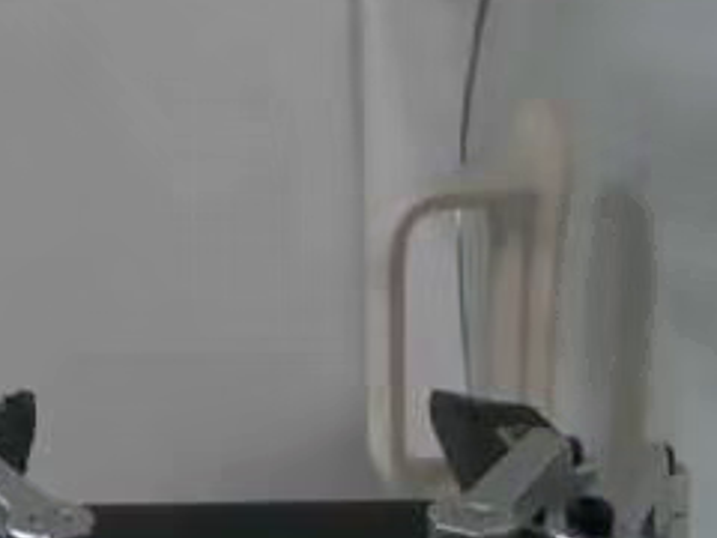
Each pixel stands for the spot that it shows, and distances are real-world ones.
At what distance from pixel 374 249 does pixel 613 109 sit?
0.351 meters

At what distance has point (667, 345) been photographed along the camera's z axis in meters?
0.272

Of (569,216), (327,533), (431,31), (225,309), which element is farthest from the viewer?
(225,309)

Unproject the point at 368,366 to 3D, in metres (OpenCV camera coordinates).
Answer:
(0.004, 0.064, 0.680)

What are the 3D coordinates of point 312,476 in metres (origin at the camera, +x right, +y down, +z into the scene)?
(-0.035, 0.143, 0.703)

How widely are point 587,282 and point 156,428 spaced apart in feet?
1.393

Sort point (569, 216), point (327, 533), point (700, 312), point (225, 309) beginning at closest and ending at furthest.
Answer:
point (327, 533)
point (700, 312)
point (569, 216)
point (225, 309)

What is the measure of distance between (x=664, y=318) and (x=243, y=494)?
47.6 cm

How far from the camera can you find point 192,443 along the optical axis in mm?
680

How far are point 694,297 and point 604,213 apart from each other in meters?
0.051

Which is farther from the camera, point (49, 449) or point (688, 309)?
point (49, 449)

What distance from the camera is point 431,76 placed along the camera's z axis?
46.8 centimetres

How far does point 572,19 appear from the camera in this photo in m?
0.310

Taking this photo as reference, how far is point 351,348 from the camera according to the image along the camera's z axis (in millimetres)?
684

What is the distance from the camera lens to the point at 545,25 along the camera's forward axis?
0.330 metres

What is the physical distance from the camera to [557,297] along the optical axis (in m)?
0.338

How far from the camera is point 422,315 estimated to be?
1.685ft

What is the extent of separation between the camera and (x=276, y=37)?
0.618 metres

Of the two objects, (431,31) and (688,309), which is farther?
(431,31)

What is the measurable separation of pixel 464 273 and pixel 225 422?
0.301m

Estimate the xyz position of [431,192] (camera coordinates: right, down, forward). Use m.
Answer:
(0.032, -0.036, 0.469)

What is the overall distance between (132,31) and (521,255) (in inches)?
13.41

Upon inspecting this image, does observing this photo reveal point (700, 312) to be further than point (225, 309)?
No
